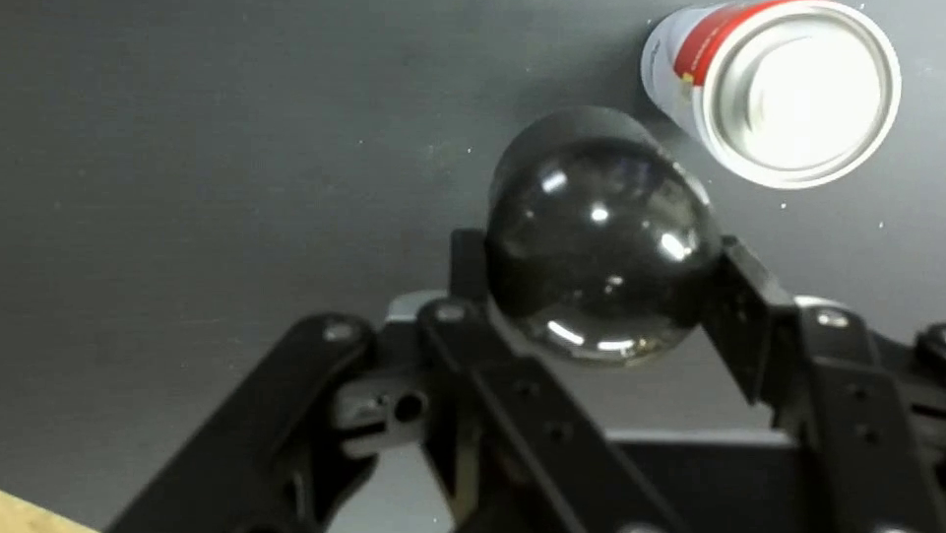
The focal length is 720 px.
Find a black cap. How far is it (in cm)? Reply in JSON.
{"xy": [604, 232], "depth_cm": 14.6}
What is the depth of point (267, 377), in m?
0.10
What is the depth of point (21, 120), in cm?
38.1
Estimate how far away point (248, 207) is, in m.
0.38
